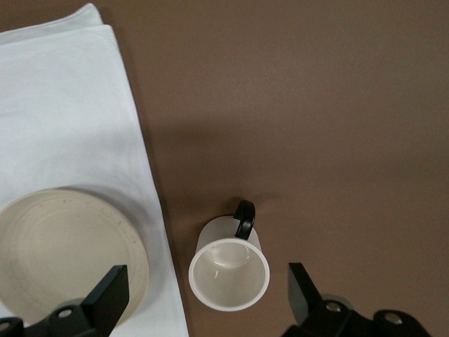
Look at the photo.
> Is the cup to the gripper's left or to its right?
Right.
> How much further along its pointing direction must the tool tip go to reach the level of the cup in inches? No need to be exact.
9 inches.
